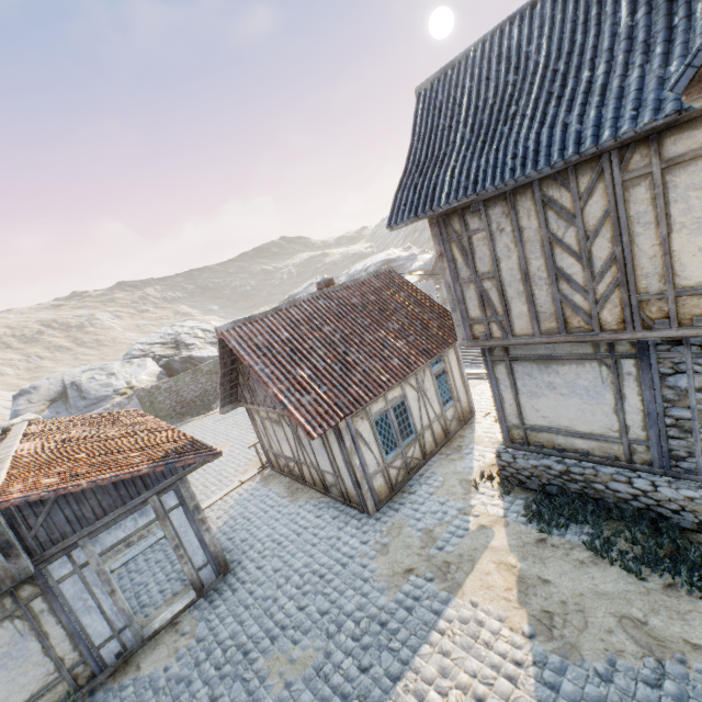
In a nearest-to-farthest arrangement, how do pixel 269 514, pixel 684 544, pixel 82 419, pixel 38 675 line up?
1. pixel 684 544
2. pixel 38 675
3. pixel 269 514
4. pixel 82 419

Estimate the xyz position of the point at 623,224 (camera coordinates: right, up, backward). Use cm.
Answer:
(406, 189, -522)

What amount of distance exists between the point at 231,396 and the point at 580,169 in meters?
11.6

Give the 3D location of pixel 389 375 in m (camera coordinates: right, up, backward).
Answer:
(1.15, -0.73, -10.34)

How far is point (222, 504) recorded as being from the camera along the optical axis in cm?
1266

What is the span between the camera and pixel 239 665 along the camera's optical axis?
6789 millimetres

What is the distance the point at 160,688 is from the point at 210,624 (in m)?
1.25

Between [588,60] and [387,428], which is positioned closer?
[588,60]

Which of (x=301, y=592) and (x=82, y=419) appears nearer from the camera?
(x=301, y=592)

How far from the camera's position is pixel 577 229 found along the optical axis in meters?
5.68

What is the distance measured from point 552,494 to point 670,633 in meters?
3.22

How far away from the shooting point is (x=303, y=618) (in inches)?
288

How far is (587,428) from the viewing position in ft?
24.2

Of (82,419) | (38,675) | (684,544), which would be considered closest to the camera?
(684,544)

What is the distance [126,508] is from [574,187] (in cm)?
1058

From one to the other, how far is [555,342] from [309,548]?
7.68 metres

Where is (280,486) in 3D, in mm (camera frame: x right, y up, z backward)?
(-2532, -4848, -12562)

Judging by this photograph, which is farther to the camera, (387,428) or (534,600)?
(387,428)

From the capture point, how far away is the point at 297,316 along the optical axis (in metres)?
11.2

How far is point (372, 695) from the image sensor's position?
5.62m

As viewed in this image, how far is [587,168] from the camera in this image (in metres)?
5.30

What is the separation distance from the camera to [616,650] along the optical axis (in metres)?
5.20

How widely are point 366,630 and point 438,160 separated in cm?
938
